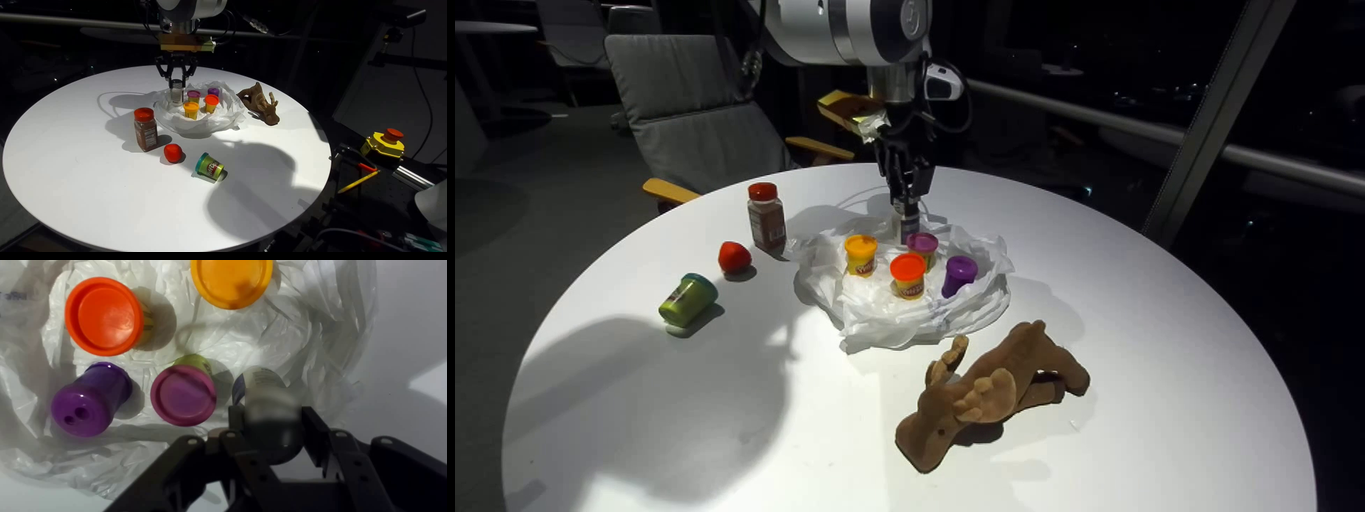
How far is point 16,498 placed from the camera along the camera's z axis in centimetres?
32.7

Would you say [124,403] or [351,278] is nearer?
[351,278]

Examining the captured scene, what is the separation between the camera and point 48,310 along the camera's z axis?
21.2 centimetres

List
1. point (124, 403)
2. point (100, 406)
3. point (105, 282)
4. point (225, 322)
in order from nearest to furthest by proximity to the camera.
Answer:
point (105, 282)
point (100, 406)
point (225, 322)
point (124, 403)

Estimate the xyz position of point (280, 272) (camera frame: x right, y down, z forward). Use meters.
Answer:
(0.043, -0.088, 0.198)

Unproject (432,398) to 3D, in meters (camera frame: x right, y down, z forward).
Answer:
(0.207, 0.011, 0.256)

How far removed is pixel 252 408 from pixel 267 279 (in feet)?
0.272

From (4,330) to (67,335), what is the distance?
4.5 cm

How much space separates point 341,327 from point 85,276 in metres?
0.209

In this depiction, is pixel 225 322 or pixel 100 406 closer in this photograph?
pixel 100 406

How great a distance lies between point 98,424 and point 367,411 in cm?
25.4

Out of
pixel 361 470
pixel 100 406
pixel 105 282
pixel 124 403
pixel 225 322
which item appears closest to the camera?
pixel 361 470

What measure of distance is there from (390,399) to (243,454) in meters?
0.222

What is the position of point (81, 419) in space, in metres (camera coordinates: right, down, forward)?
(-0.111, 0.024, 0.199)

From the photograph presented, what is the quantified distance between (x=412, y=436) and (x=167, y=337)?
275 mm

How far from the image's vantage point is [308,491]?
0.298 feet

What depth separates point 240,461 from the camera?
9.7cm

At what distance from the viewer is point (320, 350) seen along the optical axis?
216 mm

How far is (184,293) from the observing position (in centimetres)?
21.0

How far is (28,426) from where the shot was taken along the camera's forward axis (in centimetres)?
20.4

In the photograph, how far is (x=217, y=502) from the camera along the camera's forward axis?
0.309 m

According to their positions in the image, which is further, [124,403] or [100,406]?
[124,403]

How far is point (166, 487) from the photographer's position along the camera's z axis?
0.089 meters
